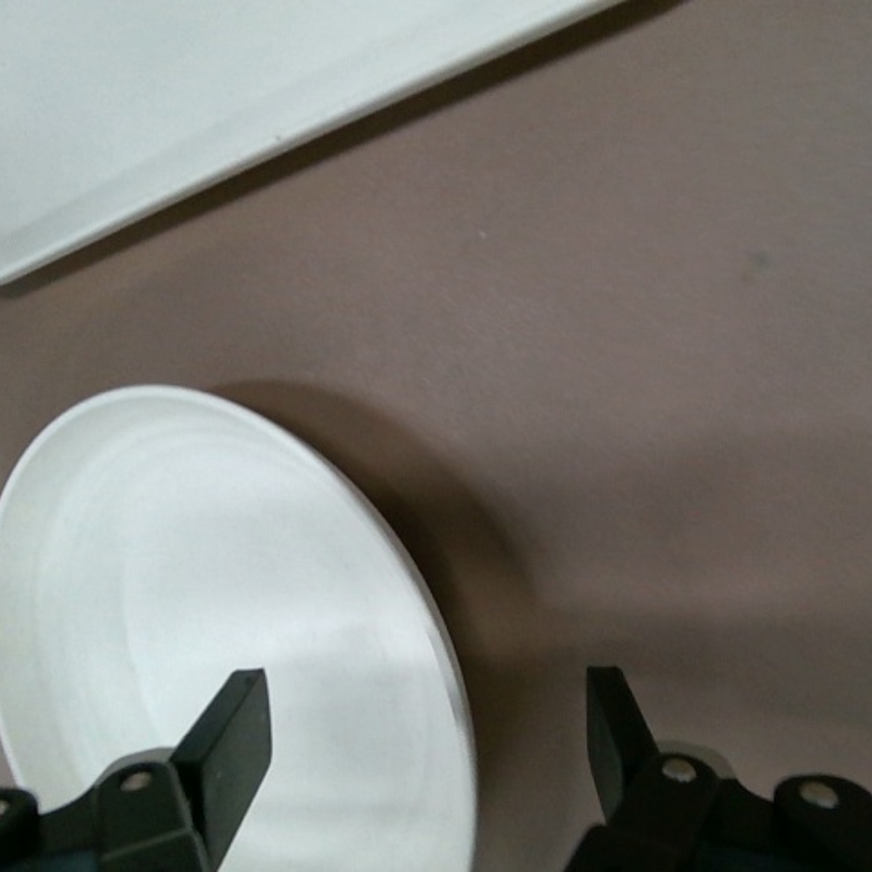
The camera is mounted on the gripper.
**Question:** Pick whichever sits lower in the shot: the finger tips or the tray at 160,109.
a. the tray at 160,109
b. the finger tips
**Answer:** b.

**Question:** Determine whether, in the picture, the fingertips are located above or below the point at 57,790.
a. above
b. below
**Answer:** a.

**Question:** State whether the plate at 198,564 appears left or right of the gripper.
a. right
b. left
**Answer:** b.

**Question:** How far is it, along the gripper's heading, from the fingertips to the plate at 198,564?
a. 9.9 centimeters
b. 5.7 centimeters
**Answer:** b.

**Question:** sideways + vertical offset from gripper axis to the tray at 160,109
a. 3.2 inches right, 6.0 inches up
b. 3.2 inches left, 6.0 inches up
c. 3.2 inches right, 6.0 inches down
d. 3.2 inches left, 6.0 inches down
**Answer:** b.

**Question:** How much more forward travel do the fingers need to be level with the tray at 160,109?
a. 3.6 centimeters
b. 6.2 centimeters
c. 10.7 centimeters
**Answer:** b.

